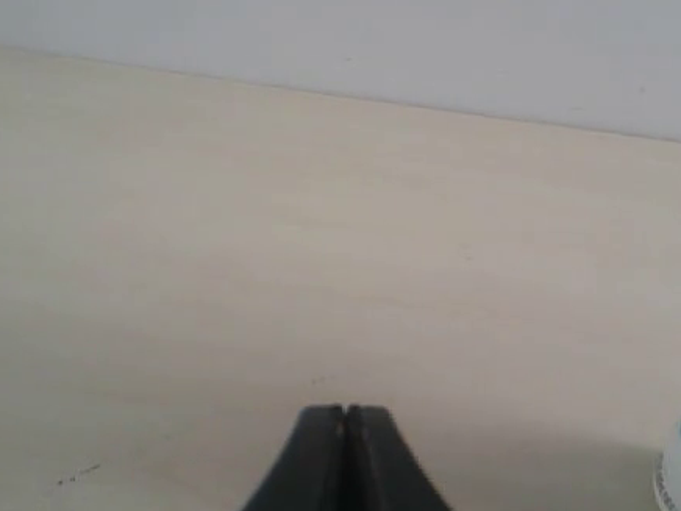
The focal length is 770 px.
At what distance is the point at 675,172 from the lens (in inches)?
24.16

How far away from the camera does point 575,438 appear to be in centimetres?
36.3

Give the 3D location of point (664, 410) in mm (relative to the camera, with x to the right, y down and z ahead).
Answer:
(162, 78, 387)

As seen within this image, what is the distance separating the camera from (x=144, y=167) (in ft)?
1.697

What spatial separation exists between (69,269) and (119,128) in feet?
0.560

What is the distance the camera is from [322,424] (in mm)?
103

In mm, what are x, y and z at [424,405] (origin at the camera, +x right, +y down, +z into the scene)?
(40, 72, 368)

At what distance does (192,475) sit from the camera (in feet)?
1.048

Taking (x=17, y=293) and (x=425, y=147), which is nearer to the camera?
(x=17, y=293)

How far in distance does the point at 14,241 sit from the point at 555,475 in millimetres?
311

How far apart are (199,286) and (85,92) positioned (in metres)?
0.257

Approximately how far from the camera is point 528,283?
0.463 metres

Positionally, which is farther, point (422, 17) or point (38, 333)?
point (422, 17)

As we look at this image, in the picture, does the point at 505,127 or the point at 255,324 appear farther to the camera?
the point at 505,127

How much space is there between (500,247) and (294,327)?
16.1 centimetres

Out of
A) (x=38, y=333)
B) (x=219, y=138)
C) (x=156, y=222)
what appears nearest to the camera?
(x=38, y=333)

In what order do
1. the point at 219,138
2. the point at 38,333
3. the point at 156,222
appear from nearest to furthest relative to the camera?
the point at 38,333, the point at 156,222, the point at 219,138

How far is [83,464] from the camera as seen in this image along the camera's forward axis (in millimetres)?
317

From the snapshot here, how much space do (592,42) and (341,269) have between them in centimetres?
31.5

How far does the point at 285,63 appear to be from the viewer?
64.5cm

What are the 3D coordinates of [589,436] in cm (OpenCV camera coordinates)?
(11.8, 8.6, 36.6)

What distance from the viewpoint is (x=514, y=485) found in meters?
0.336

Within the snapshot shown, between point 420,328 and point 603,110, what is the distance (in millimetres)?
338
